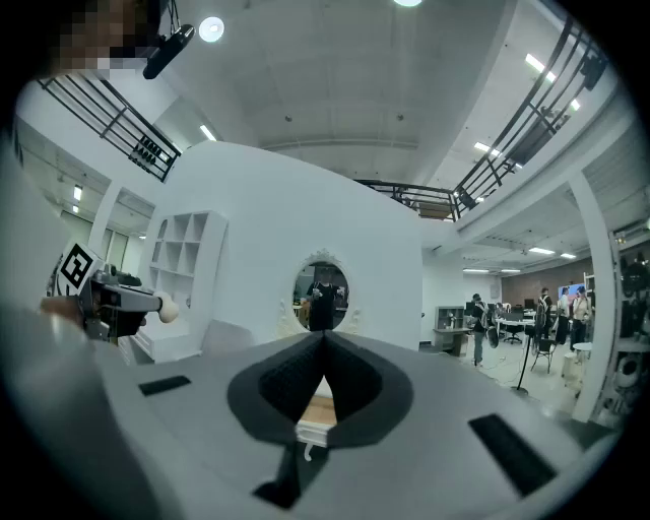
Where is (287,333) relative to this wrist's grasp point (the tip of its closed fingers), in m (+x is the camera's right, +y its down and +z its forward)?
(-0.270, 0.539, 1.002)

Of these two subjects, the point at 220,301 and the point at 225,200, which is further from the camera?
the point at 225,200

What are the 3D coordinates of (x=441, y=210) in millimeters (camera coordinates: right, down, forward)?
(2665, -1069, 2882)

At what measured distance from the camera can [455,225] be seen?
2670 millimetres

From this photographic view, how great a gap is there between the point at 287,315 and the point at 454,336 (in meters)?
4.662

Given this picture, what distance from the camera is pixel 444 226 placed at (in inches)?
109.68

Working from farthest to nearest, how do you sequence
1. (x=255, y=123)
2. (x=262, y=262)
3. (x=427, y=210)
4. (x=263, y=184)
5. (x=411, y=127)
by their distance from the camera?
(x=255, y=123) > (x=411, y=127) > (x=427, y=210) > (x=263, y=184) > (x=262, y=262)

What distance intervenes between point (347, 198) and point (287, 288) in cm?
95.6

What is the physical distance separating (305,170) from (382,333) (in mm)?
1701

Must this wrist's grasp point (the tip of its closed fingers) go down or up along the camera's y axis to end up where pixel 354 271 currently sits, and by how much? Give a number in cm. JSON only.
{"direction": "down", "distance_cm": 5.6}

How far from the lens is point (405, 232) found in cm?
121.6

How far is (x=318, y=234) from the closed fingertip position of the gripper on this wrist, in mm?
1218

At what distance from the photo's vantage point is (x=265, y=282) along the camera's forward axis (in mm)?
1267

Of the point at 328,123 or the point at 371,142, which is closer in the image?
the point at 328,123

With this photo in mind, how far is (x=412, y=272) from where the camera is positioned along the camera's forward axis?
3.734 feet

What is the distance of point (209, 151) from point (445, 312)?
631.5cm

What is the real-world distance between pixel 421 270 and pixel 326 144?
5.259 metres

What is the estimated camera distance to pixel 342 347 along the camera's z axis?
0.086m

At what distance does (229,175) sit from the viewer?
164.0cm

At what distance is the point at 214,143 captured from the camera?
191.9 cm

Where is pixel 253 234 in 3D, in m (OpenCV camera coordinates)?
(-0.673, -0.230, 1.388)

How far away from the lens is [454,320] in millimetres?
3284

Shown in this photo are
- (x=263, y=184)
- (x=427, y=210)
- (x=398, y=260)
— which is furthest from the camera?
(x=427, y=210)

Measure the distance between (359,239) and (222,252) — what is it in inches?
52.34

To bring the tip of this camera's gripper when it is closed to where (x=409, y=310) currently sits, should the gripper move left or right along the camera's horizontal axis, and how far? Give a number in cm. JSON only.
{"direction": "right", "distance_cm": 68.8}

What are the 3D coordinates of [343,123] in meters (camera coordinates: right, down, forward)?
(0.610, -4.034, 3.692)

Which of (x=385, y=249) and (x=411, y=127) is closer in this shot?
(x=385, y=249)
